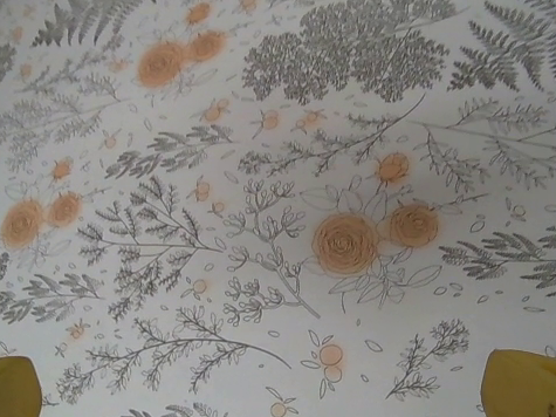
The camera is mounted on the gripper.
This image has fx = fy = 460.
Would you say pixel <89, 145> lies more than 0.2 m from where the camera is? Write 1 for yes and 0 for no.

1

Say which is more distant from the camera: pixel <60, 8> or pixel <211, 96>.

pixel <60, 8>

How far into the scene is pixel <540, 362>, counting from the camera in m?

0.085

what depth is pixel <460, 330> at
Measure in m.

0.245

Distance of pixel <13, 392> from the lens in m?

0.084

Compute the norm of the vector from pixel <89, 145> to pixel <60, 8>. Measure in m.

0.180

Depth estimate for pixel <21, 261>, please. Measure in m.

0.345

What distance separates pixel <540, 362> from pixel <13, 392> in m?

0.098

